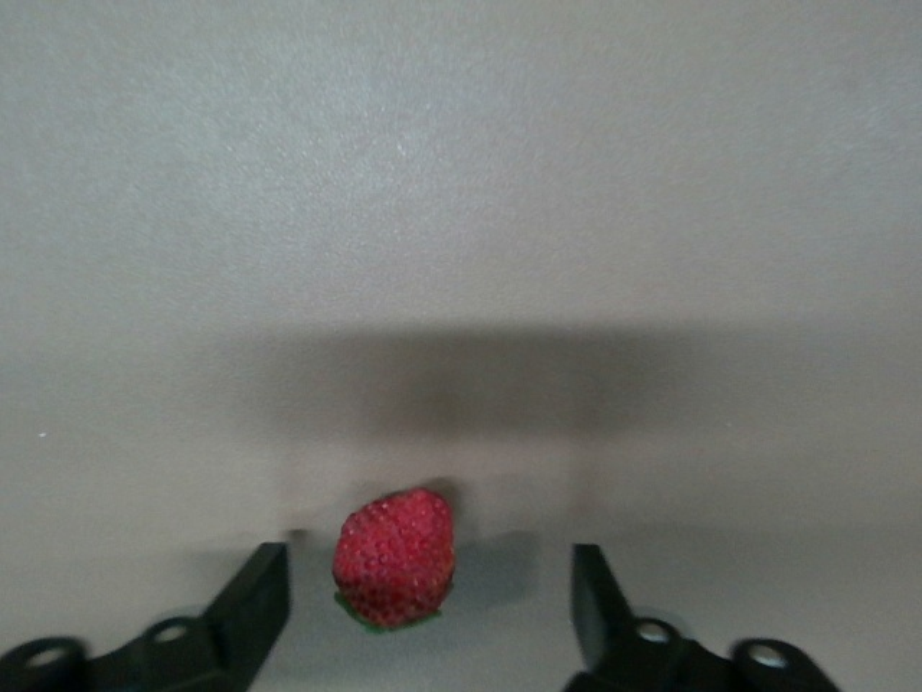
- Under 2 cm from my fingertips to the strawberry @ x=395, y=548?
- no
